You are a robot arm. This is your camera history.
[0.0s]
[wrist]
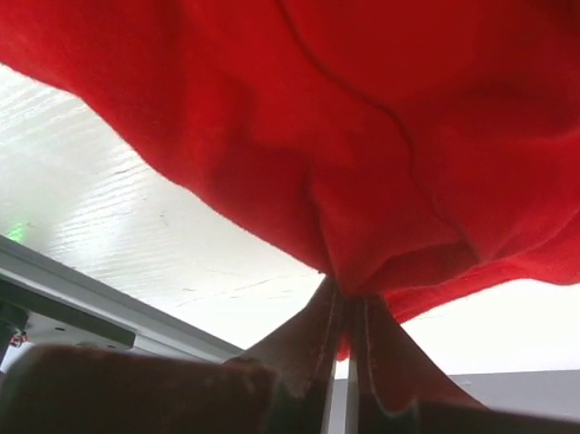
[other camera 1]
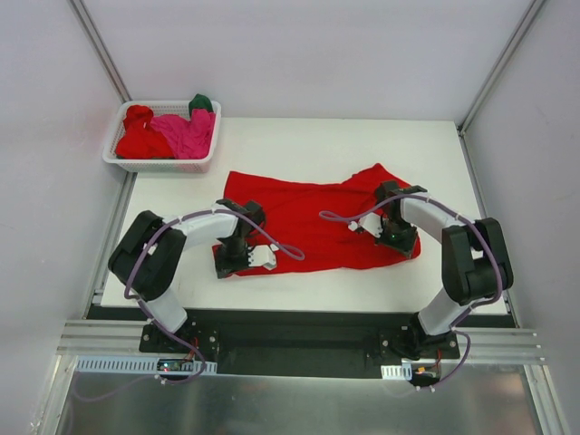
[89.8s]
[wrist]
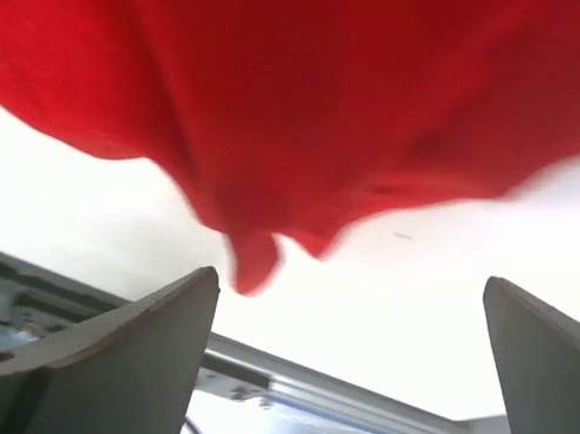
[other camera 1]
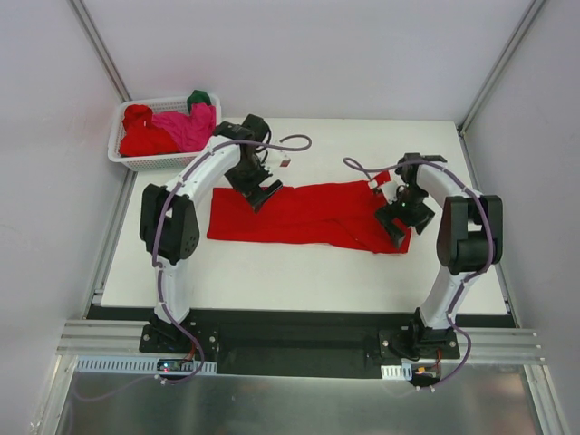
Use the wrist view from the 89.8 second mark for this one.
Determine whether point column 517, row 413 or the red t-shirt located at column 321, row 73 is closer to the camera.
The nearer one is point column 517, row 413.
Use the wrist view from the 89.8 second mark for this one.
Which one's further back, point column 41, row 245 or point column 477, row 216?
Point column 41, row 245 is further.
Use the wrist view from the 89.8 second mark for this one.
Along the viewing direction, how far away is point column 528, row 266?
I'd estimate 20 cm.
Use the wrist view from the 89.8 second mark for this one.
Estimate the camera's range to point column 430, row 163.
Looks like 15 cm.
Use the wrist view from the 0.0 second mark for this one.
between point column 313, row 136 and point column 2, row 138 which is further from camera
Point column 2, row 138 is deeper.
